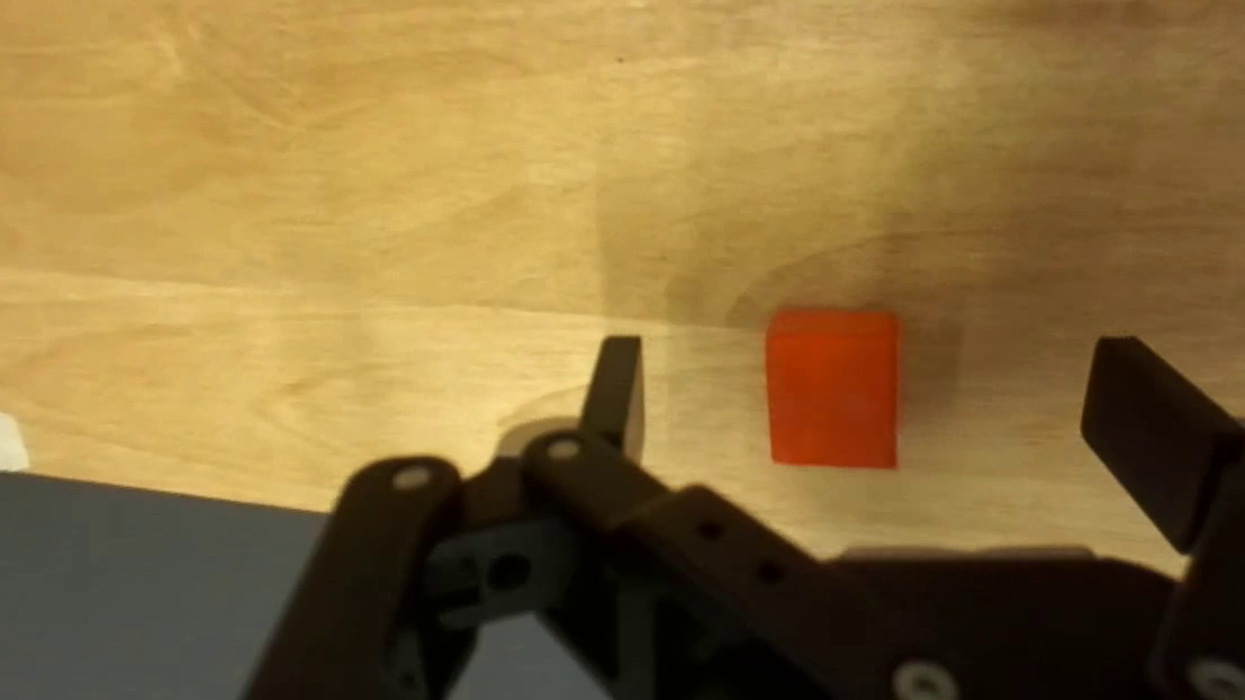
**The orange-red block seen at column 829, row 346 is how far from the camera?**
17.3cm

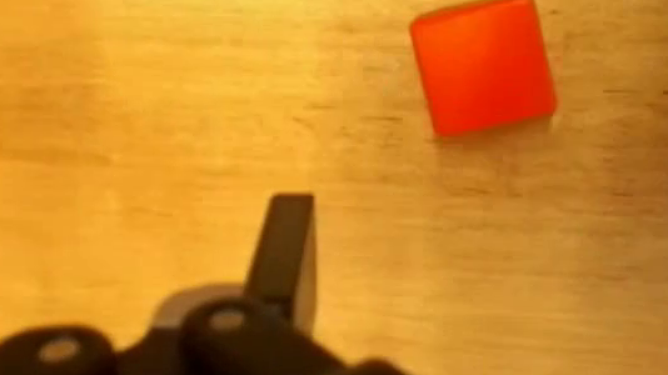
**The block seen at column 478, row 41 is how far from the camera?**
27.2cm

